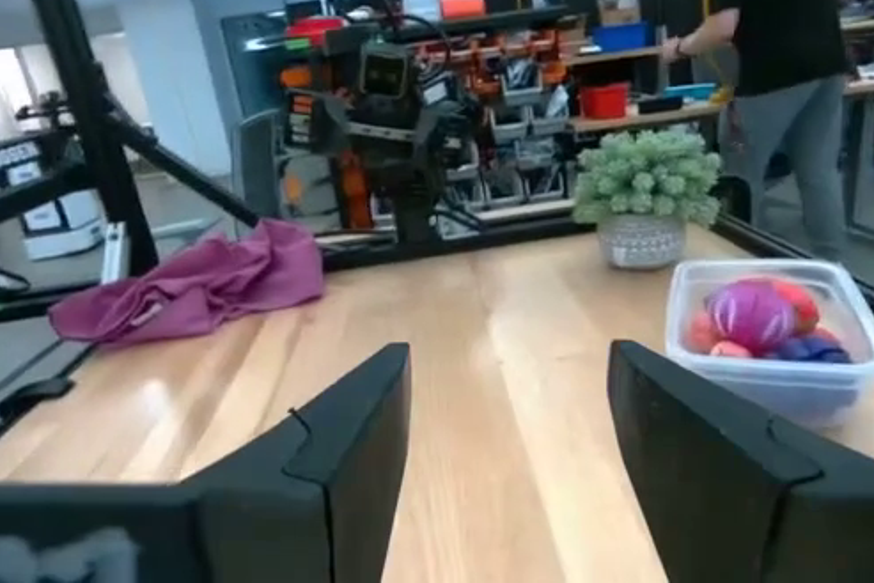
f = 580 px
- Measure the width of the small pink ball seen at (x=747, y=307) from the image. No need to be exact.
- 48 millimetres
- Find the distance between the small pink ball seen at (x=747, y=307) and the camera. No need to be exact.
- 394 millimetres
